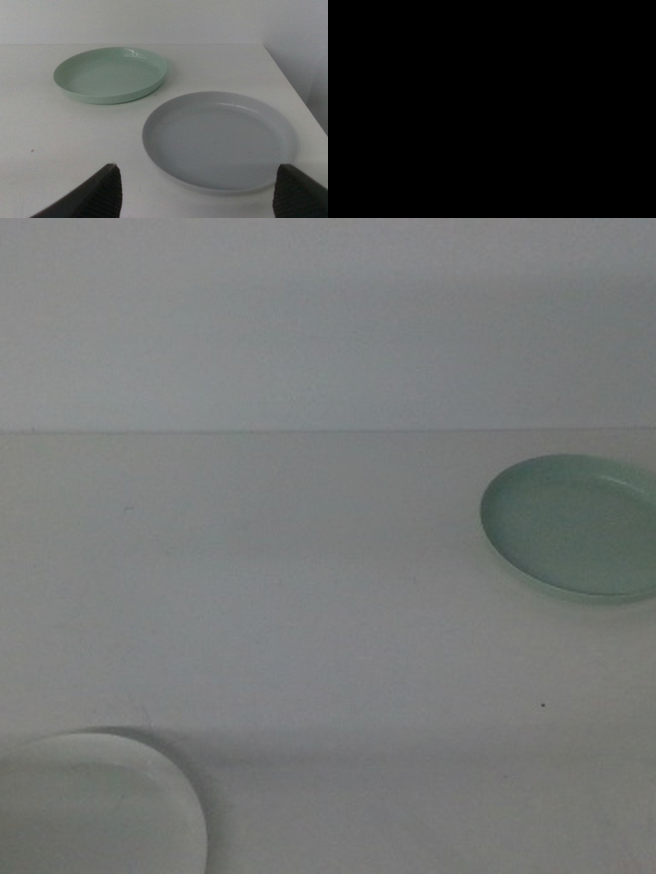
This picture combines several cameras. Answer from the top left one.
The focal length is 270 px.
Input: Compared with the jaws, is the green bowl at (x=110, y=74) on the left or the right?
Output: left
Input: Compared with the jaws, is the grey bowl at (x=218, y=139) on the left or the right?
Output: right
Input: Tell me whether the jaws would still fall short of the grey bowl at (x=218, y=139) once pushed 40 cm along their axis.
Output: Nope.
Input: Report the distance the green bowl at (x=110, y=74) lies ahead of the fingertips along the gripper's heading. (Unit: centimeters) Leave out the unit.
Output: 38.2
